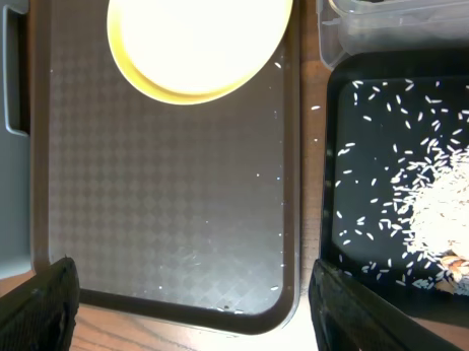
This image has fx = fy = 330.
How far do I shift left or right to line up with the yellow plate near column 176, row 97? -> Left by 15 millimetres
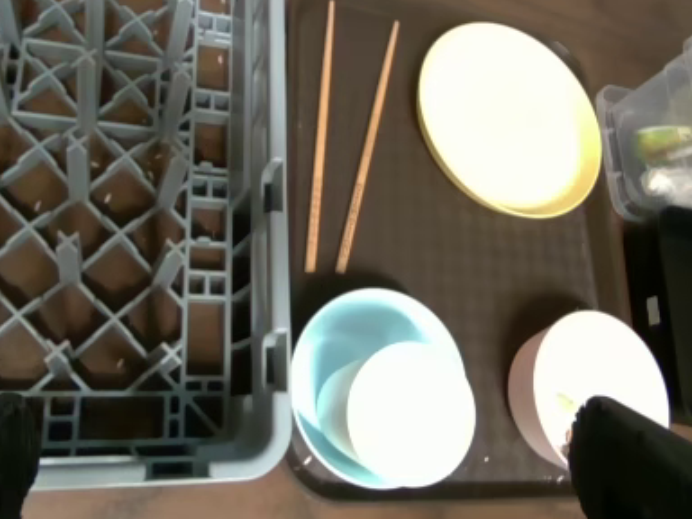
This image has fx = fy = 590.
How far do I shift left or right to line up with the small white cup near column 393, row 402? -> Right by 53 millimetres
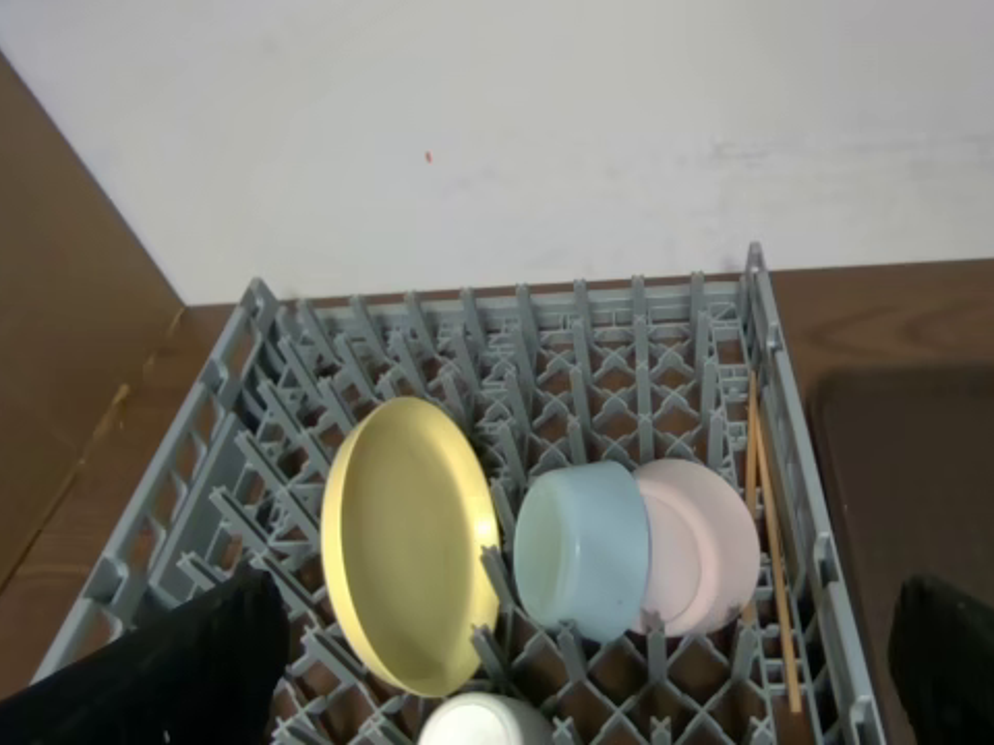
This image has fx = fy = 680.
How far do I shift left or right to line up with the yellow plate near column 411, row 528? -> Left by 111 millimetres
